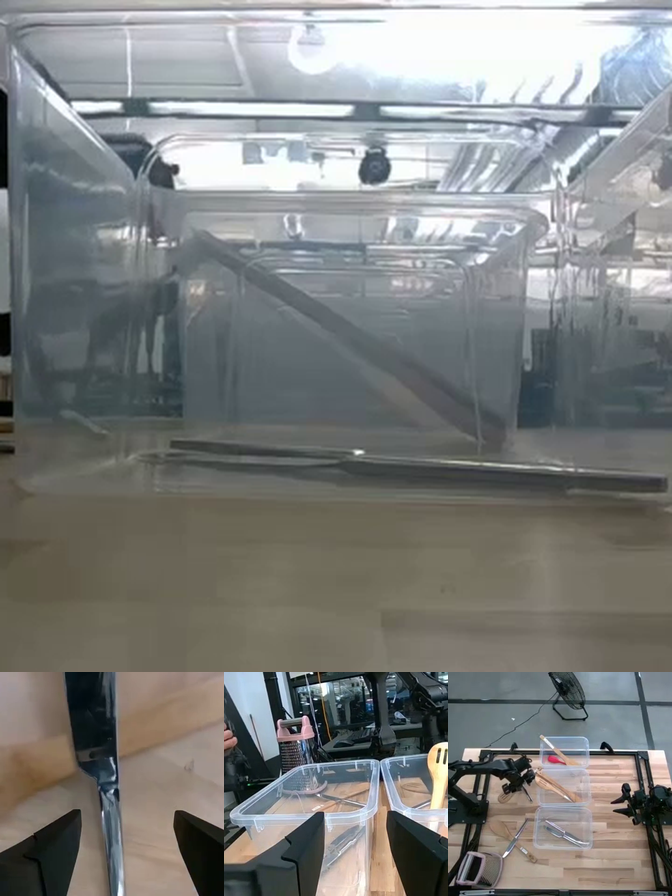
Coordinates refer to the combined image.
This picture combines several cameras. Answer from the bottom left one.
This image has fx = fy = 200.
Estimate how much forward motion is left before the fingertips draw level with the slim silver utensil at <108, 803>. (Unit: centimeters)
1.3 centimeters

